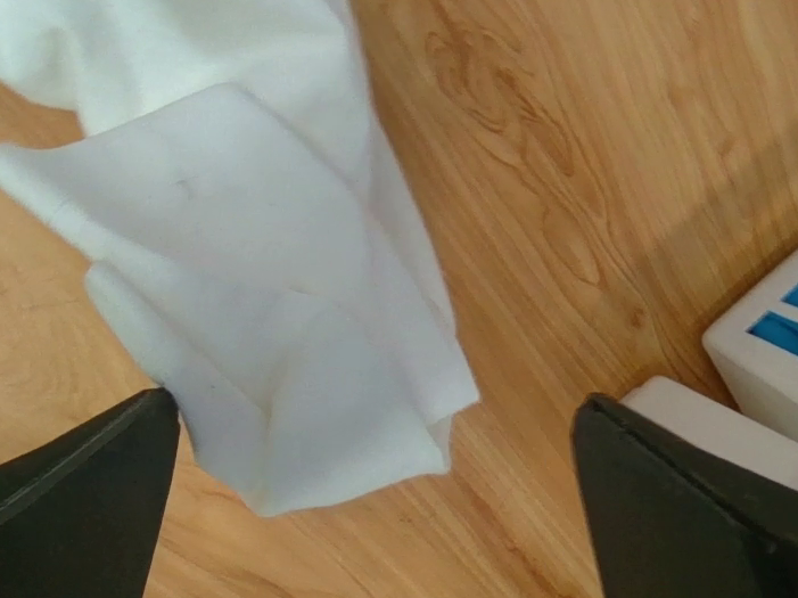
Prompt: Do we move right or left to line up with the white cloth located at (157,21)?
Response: left

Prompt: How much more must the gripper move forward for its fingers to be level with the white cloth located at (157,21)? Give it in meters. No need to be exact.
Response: 0.10

